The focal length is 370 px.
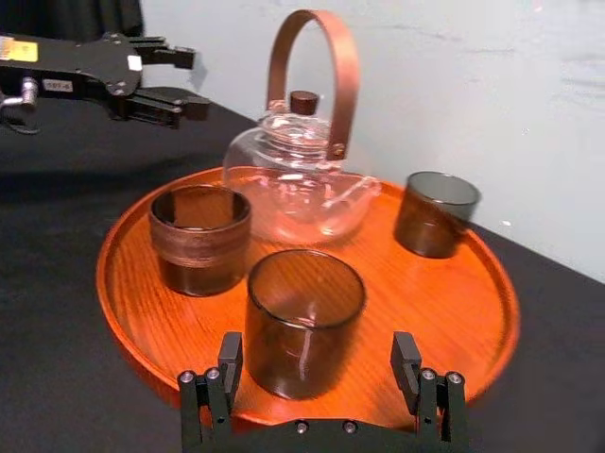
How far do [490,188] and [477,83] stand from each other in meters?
0.11

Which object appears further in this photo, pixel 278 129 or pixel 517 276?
pixel 517 276

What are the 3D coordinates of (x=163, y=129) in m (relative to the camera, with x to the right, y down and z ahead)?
(-0.216, -0.157, 0.567)

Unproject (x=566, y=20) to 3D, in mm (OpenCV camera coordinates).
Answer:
(226, -183, 318)

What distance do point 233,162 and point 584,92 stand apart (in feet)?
1.03

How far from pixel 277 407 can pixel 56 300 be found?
174mm

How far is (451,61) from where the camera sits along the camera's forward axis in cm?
39.6

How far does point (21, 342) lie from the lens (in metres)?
0.23

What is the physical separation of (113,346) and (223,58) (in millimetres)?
588

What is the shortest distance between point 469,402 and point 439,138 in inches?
12.26

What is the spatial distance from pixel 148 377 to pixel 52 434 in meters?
0.05

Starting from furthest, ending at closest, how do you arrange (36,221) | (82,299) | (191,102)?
(36,221), (191,102), (82,299)

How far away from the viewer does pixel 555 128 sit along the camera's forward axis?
0.35 m

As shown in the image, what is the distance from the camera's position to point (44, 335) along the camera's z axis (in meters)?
0.23

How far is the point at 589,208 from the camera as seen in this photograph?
1.130 ft

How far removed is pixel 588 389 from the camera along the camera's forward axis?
241 mm

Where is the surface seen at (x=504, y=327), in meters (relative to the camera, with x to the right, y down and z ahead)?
(0.145, 0.070, 0.269)

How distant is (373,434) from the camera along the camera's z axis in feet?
0.40

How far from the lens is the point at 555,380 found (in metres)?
0.24

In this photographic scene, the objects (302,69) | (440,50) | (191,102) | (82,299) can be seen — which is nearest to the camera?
(82,299)

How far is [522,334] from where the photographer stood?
27.8 cm

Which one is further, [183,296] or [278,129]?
[278,129]

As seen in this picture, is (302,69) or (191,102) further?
(302,69)
